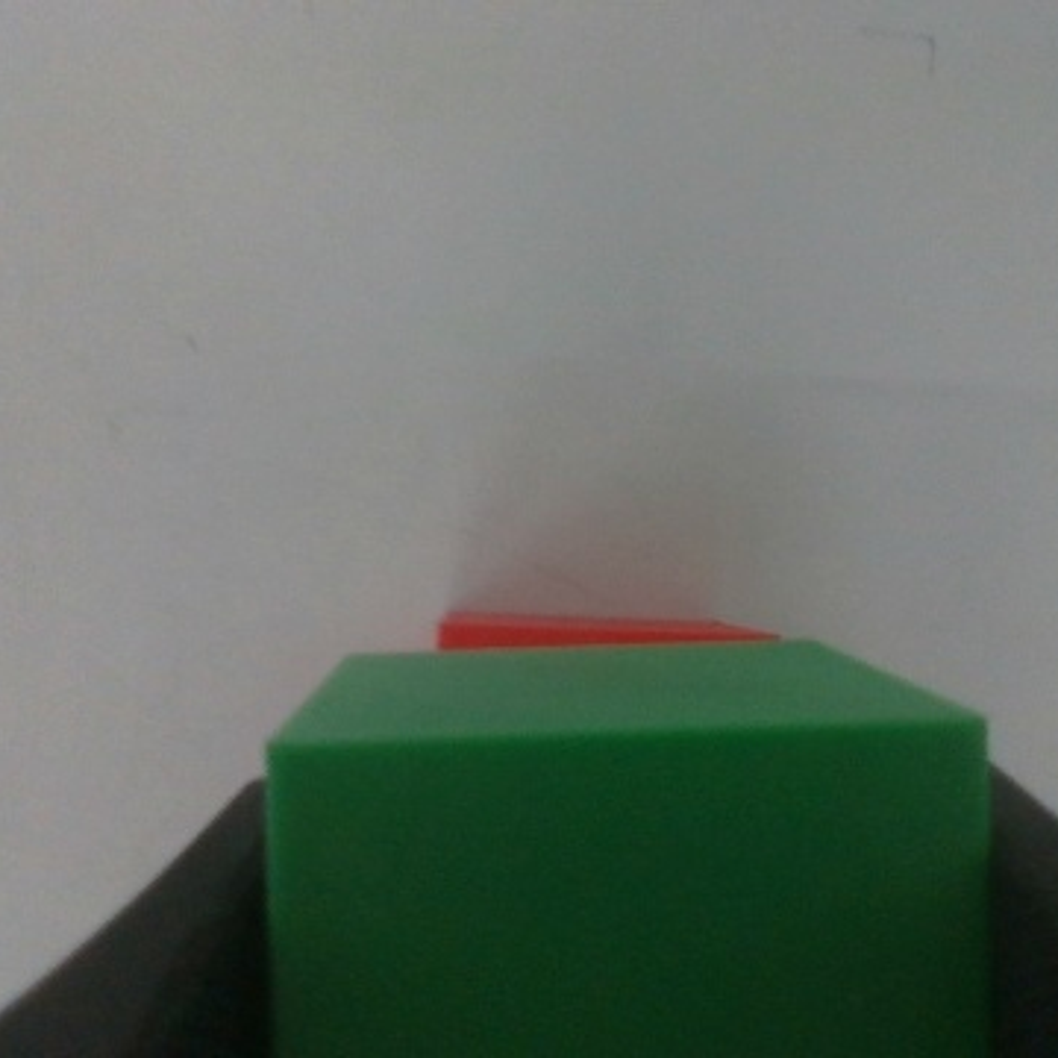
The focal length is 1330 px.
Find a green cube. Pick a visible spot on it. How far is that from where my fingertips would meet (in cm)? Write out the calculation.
Where the fingertips would meet: at (628, 876), depth: about 11.9 cm
Green cube: at (627, 850), depth: about 9.8 cm
Ahead = object depth - fingertip depth = 9.8 - 11.9 = -2.1 cm
Right of the fingertips: about -0.1 cm
Down from the fingertips: about -0.7 cm
Total distance = sqrt(ahead^2 + right^2 + down^2) = sqrt((-2.1)^2 + (-0.1)^2 + (-0.7)^2) = 2.2 cm
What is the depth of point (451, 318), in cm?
22.4
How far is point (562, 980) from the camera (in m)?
0.097
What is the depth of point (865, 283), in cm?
23.3
